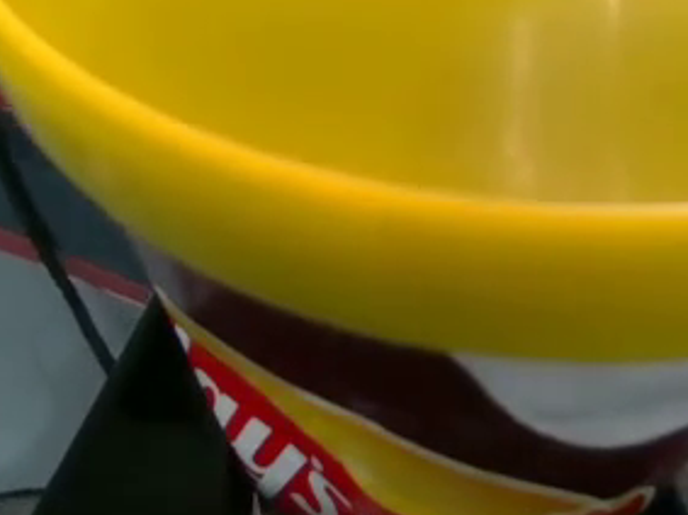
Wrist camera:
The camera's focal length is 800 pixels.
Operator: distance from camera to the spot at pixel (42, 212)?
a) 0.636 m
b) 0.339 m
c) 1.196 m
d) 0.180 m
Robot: c
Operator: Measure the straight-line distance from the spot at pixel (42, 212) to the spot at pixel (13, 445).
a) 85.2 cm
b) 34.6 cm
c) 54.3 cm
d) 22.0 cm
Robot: b
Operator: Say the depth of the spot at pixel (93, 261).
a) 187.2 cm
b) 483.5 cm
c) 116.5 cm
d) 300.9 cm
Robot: c
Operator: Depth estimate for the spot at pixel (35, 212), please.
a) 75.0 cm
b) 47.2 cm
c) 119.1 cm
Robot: c
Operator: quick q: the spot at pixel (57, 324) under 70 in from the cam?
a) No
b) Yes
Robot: b
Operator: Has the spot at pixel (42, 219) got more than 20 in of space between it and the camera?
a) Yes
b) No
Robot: a
